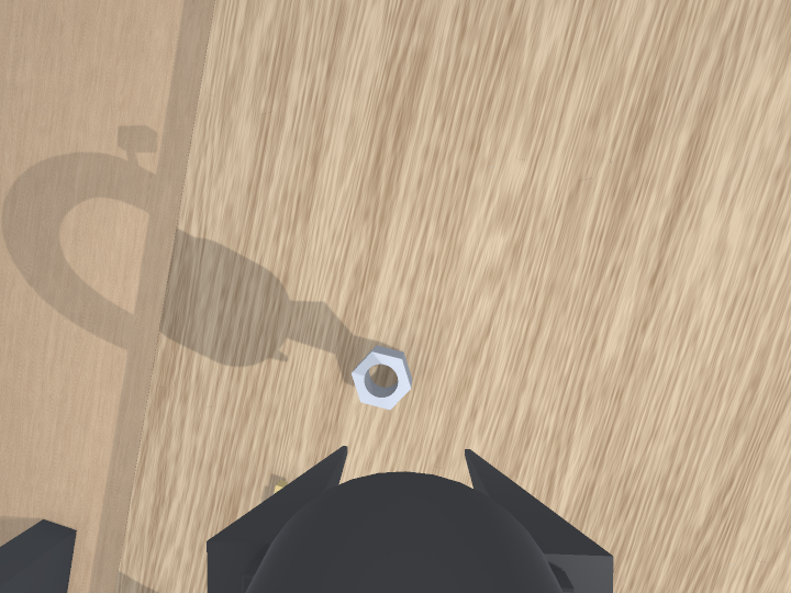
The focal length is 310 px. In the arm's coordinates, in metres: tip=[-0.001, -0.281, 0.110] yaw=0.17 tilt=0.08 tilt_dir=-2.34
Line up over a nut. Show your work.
Nut: pixel (376, 391)
Going straight down, the gripper lands at: (412, 396)
Gap right in the picture ≈ -0.026 m
Gap up in the picture ≈ 0.009 m
Picture right, in the arm's axes = (cos(yaw), sin(yaw)) = (cos(0.17), sin(0.17)) = (0.986, 0.169)
Picture up, in the arm's axes = (-sin(yaw), cos(yaw)) = (-0.169, 0.986)
Move = gap right * picture right + gap up * picture up = -0.026 * (0.986, 0.169) + 0.009 * (-0.169, 0.986) = (-0.027, 0.004) m
Target = tip + move = (-0.001, -0.281) + (-0.027, 0.004) = (-0.028, -0.277) m
Length of the move = sqrt((-0.027)^2 + 0.004^2) = 0.027 m
Lined up already (within 0.02 m)? 0.027 >= 0.02, so no
